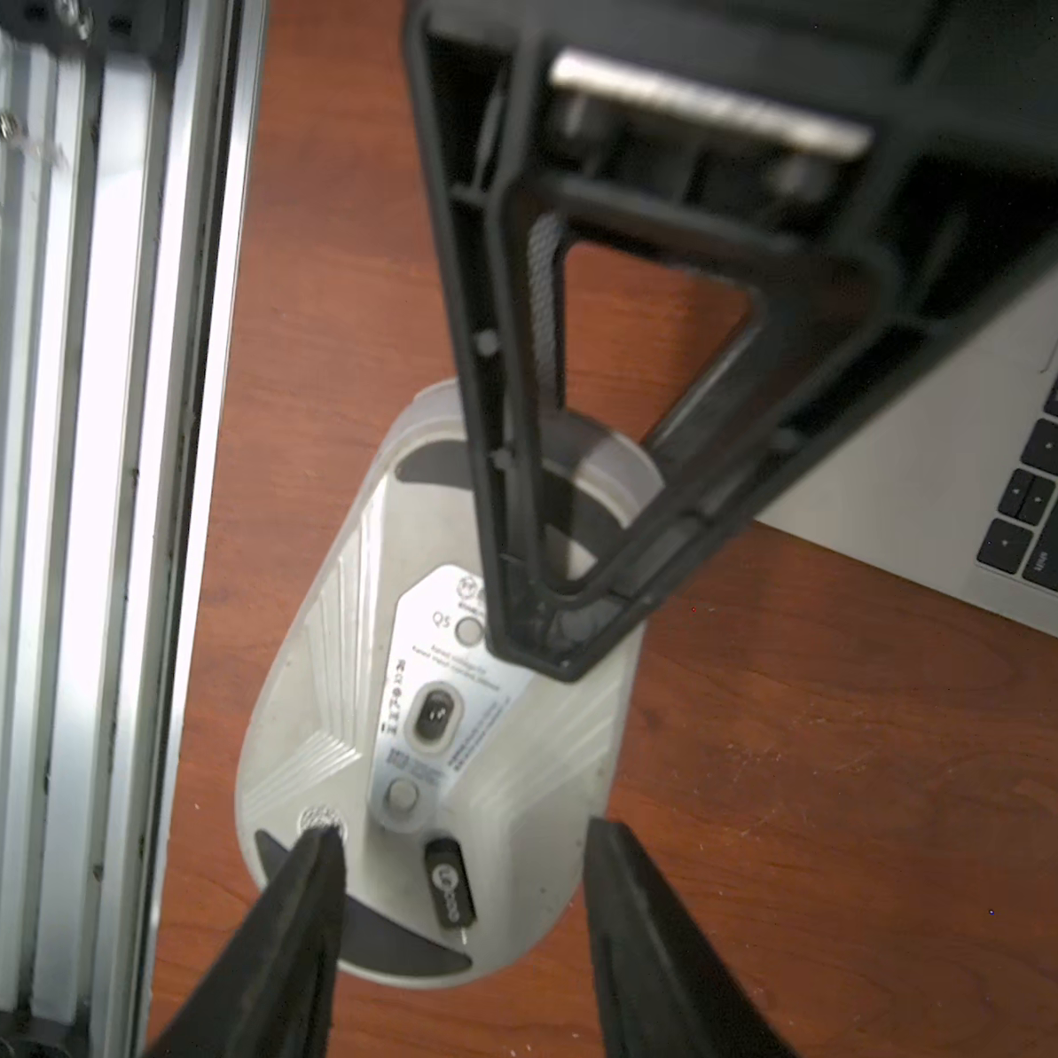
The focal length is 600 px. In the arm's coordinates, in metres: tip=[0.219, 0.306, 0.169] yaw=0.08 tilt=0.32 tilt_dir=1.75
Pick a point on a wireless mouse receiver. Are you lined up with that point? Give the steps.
Wireless mouse receiver: at (450, 890)
Going straight down, the gripper lands at: (477, 845)
Gap right in the picture ≈ -0.005 m
Gap up in the picture ≈ -0.007 m
Picture right, in the arm's axes = (cos(yaw), sin(yaw)) = (cos(0.08), sin(0.08)) = (0.997, 0.080)
Picture up, in the arm's axes = (-sin(yaw), cos(yaw)) = (-0.080, 0.997)
Move = gap right · picture right + gap up · picture up = -0.005 · (0.997, 0.080) + (-0.007) · (-0.080, 0.997) = (-0.004, -0.007) m
Goal = tip + move = (0.219, 0.306) + (-0.004, -0.007) = (0.215, 0.299) m
Distance to move = √((-0.004)² + (-0.007)²) = 0.008 m
Lined up (within 0.02 m)? 0.008 < 0.02, so yes
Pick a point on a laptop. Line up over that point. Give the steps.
Laptop: at (936, 515)
Going straight down, the gripper lands at: (477, 845)
Gap right in the picture ≈ 0.176 m
Gap up in the picture ≈ 0.034 m
Picture right, in the arm's axes = (cos(yaw), sin(yaw)) = (cos(0.08), sin(0.08)) = (0.997, 0.080)
Picture up, in the arm's axes = (-sin(yaw), cos(yaw)) = (-0.080, 0.997)
Move = gap right · picture right + gap up · picture up = 0.176 · (0.997, 0.080) + 0.034 · (-0.080, 0.997) = (0.173, 0.048) m
Goal = tip + move = (0.219, 0.306) + (0.173, 0.048) = (0.392, 0.354) m
Distance to move = √(0.173² + 0.048²) = 0.180 m
Lined up already (within 0.02 m)? 0.180 ≥ 0.02, so no
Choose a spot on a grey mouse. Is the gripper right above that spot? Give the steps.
Grey mouse: at (309, 717)
Going straight down, the gripper lands at: (477, 845)
Gap right in the picture ≈ -0.029 m
Gap up in the picture ≈ 0.019 m
Picture right, in the arm's axes = (cos(yaw), sin(yaw)) = (cos(0.08), sin(0.08)) = (0.997, 0.080)
Picture up, in the arm's axes = (-sin(yaw), cos(yaw)) = (-0.080, 0.997)
Move = gap right · picture right + gap up · picture up = -0.029 · (0.997, 0.080) + 0.019 · (-0.080, 0.997) = (-0.030, 0.017) m
Goal = tip + move = (0.219, 0.306) + (-0.030, 0.017) = (0.189, 0.323) m
Distance to move = √((-0.030)² + 0.017²) = 0.034 m
Lined up (within 0.02 m)? 0.034 ≥ 0.02, so no
